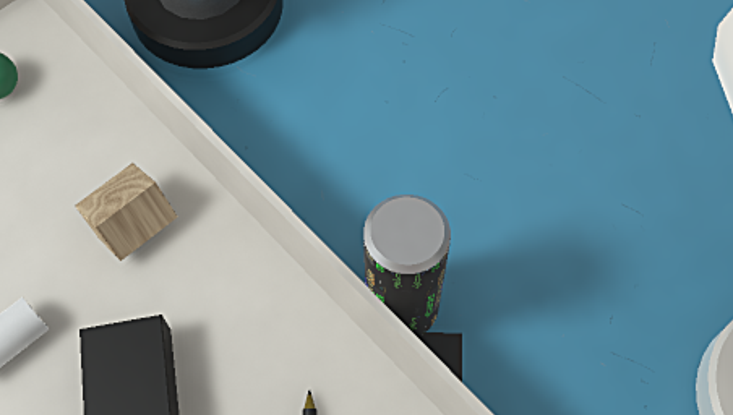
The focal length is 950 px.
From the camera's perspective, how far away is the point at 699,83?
77.8 cm

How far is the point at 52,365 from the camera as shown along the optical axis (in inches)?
26.61

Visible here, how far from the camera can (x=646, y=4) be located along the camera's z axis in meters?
0.815

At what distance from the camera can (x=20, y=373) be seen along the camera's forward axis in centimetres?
67.3

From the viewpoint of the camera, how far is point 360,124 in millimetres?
765

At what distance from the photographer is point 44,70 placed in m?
0.787

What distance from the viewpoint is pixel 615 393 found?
66.6 cm

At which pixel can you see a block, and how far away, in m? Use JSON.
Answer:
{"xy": [127, 211], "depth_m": 0.679}

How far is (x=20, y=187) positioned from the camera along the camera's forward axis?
2.424 feet
